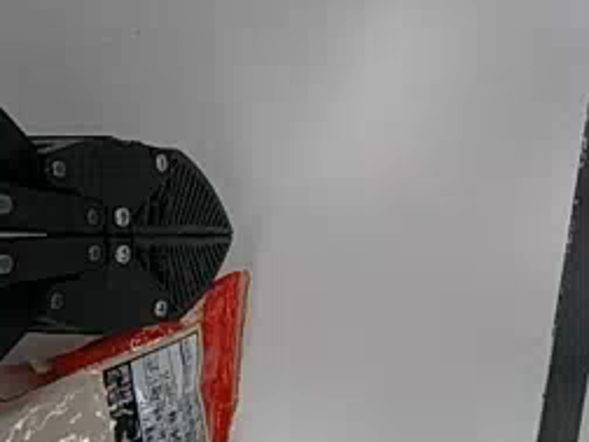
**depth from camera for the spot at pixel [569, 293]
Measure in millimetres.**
Somewhere near 1817 mm.

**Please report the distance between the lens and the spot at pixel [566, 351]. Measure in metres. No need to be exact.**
The camera is 1.82 m from the spot at pixel [566, 351].

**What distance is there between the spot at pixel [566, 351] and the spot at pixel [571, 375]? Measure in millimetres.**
About 112 mm.

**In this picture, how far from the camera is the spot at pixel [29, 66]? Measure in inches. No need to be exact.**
It's about 8 in away.

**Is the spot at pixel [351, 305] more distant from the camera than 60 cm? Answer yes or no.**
no

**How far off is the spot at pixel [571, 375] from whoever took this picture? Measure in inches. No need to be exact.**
73 in or so.

